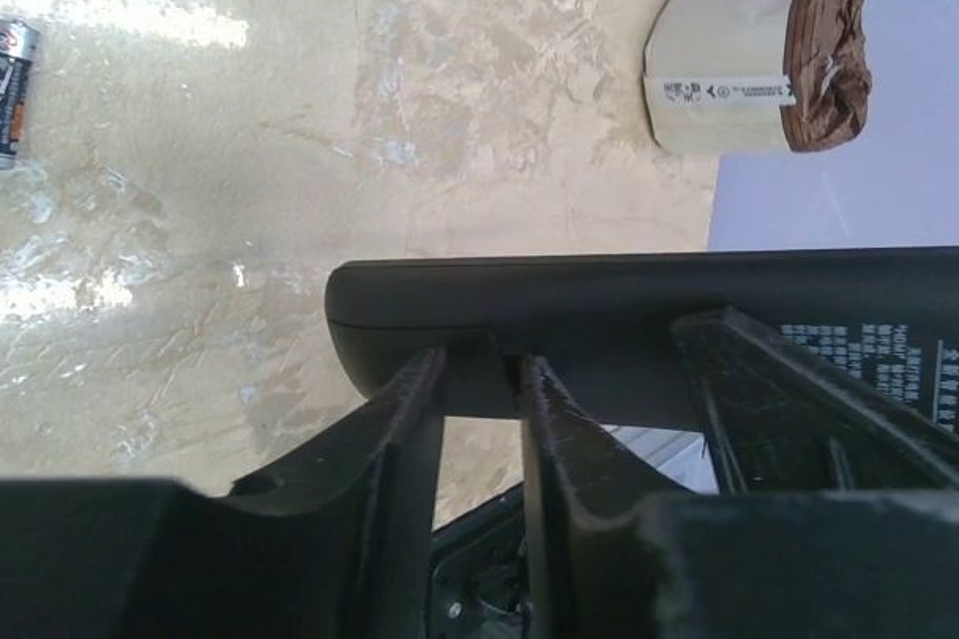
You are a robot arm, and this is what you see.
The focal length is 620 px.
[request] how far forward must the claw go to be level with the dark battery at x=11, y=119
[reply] Approx. 7.1 centimetres.
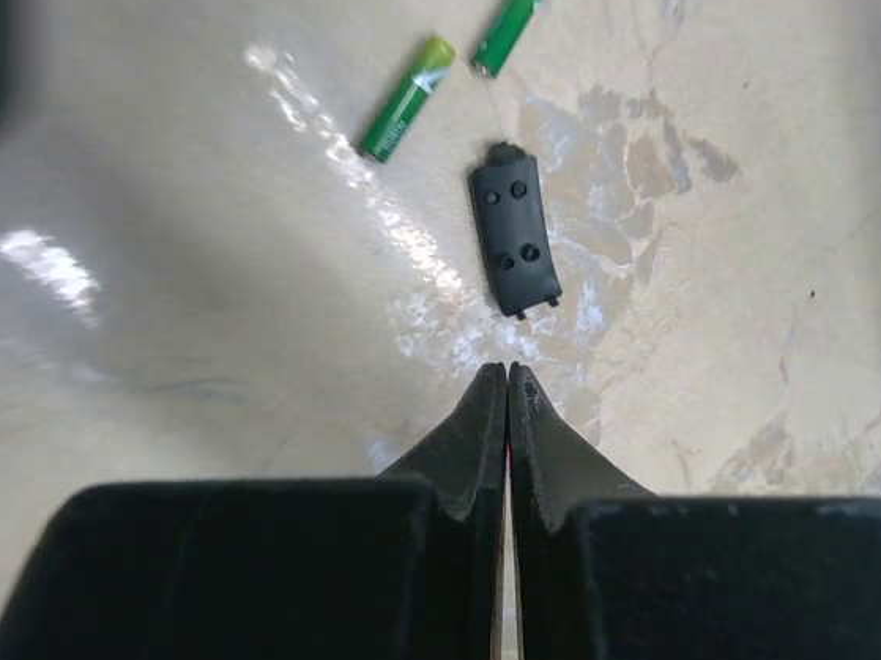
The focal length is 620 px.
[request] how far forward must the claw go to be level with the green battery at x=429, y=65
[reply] Approx. 9.9 centimetres.
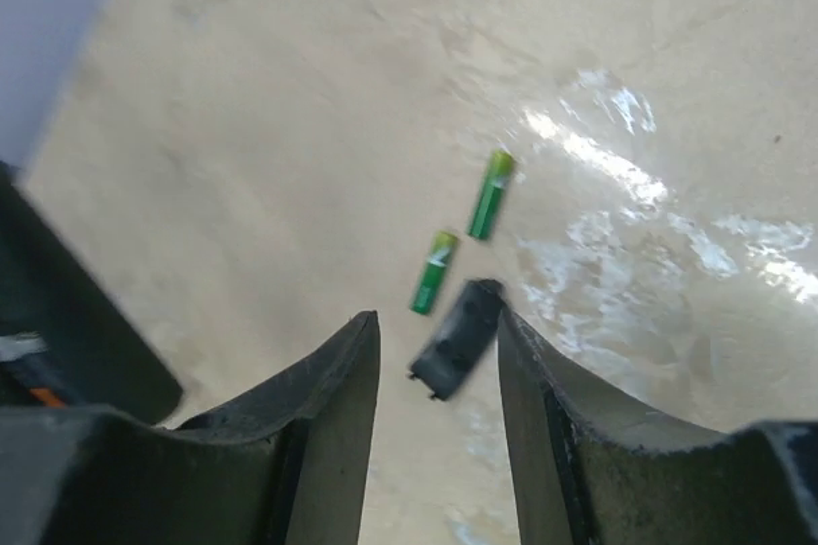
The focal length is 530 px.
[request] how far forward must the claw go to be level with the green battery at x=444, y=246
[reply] Approx. 9.1 centimetres.
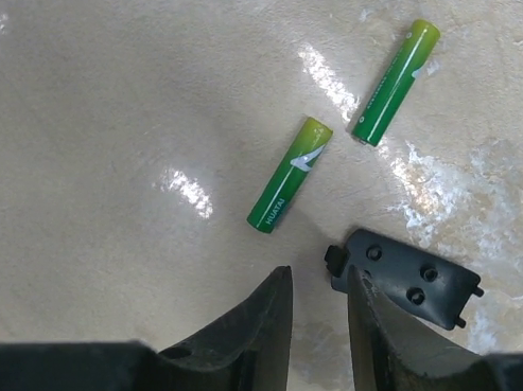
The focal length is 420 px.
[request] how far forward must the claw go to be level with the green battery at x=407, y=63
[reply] Approx. 4.7 centimetres.
